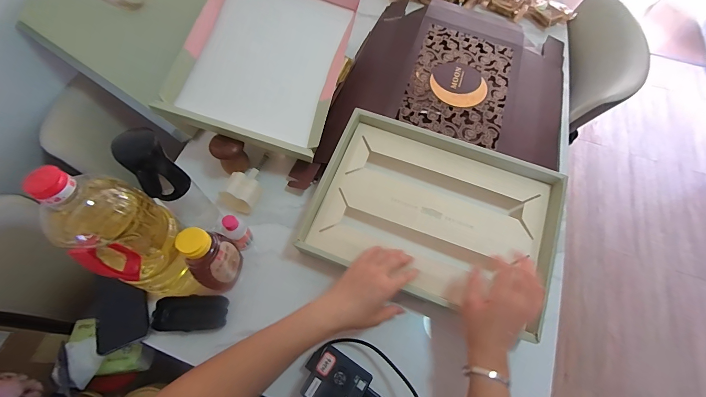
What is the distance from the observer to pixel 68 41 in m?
0.588

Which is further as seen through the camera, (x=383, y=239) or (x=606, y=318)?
(x=606, y=318)

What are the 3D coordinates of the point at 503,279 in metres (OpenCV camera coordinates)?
(0.203, 0.110, 0.425)

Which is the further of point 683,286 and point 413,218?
point 683,286

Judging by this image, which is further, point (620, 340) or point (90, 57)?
point (620, 340)

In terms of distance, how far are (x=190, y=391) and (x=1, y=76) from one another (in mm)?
729

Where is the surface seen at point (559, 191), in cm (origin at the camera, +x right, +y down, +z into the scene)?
(35.9, -1.1, 54.9)

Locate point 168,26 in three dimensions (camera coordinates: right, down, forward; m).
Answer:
(-0.417, -0.388, 0.713)

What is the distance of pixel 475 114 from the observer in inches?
26.59

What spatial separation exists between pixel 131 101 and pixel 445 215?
68.8 centimetres

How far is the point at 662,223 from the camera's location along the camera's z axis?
141.0cm

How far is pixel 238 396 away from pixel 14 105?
31.92 inches

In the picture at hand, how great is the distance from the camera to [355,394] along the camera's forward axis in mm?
430

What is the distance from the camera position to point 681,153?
158.8 centimetres

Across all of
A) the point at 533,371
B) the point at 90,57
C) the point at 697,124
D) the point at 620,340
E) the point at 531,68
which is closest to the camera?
the point at 533,371

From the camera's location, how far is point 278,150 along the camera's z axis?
65.7 centimetres

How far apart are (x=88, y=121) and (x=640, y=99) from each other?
8.078 feet

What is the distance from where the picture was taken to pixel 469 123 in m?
0.669

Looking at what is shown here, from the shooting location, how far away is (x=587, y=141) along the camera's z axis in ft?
5.317

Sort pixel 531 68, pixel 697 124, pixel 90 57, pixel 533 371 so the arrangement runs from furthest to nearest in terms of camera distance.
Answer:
pixel 697 124, pixel 531 68, pixel 90 57, pixel 533 371

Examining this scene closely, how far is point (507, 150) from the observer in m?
0.645

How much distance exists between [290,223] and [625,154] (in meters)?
1.799

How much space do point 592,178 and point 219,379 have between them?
177.8cm
